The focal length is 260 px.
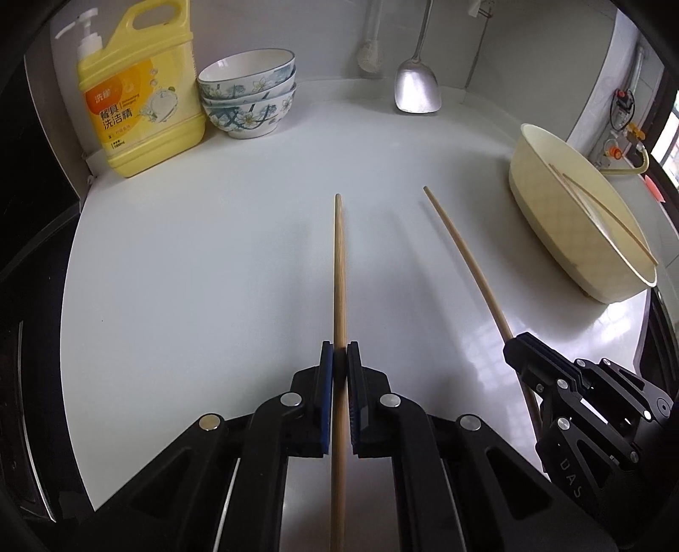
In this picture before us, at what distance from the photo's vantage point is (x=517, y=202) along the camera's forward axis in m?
0.249

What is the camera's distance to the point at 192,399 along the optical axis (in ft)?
0.434

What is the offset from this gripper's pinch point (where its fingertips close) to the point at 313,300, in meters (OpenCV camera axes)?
(-0.017, -0.023, 0.045)

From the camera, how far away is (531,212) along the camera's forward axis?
225 mm

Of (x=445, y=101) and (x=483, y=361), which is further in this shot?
(x=445, y=101)

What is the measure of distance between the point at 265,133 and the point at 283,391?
0.951 ft

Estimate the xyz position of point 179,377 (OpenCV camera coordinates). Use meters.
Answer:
(-0.103, 0.061, 0.138)

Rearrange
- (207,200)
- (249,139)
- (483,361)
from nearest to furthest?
(483,361), (207,200), (249,139)

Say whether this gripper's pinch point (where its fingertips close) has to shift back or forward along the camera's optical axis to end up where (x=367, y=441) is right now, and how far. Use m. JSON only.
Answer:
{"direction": "back", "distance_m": 0.067}

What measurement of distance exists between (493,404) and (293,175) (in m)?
0.265

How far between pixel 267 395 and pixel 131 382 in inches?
4.05

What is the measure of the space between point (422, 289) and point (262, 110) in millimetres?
248

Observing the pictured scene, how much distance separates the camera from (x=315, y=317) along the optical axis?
169mm

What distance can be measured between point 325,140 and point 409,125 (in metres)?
0.150

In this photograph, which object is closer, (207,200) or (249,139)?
(207,200)

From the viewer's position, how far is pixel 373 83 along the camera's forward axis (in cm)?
35.3

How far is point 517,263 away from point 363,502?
24.2 centimetres

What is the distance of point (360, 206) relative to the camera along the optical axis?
22.5cm

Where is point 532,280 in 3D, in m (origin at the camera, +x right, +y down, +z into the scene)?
(0.190, -0.002, 0.204)

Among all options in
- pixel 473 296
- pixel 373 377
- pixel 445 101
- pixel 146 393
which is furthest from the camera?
pixel 445 101

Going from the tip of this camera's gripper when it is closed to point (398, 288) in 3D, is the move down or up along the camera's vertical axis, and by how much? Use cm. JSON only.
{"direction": "up", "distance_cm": 3.1}

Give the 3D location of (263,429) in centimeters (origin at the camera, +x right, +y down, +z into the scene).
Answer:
(-2.1, 4.0, 6.1)

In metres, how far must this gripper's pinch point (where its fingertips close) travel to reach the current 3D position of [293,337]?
0.041

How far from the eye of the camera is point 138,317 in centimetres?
15.3

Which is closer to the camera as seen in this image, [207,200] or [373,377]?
[373,377]

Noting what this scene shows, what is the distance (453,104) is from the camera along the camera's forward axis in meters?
0.437

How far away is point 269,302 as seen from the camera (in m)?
0.171
